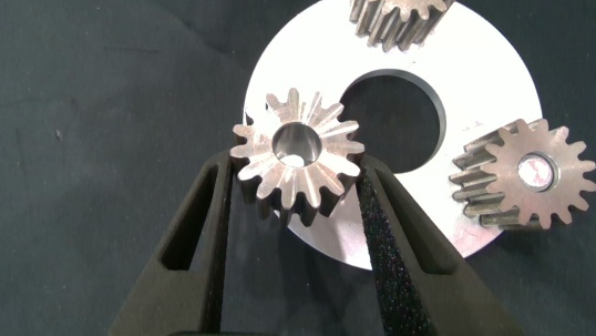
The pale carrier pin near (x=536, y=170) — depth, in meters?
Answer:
Approximately 0.135 meters.
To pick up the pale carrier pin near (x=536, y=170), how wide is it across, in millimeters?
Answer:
Approximately 13 millimeters.
